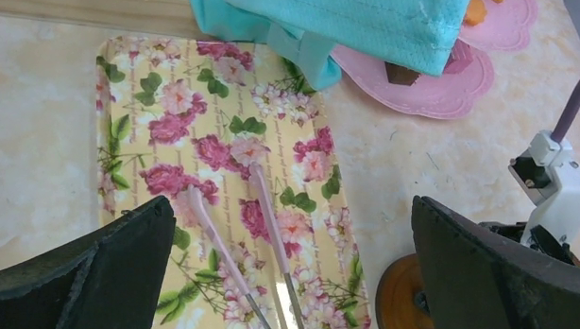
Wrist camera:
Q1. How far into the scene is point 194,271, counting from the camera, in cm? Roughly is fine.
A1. 33 centimeters

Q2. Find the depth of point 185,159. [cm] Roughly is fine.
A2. 36 centimeters

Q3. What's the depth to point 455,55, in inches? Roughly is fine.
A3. 20 inches

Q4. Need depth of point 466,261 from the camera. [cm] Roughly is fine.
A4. 10 centimeters

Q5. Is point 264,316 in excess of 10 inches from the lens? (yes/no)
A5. yes

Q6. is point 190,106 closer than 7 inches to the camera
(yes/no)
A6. no

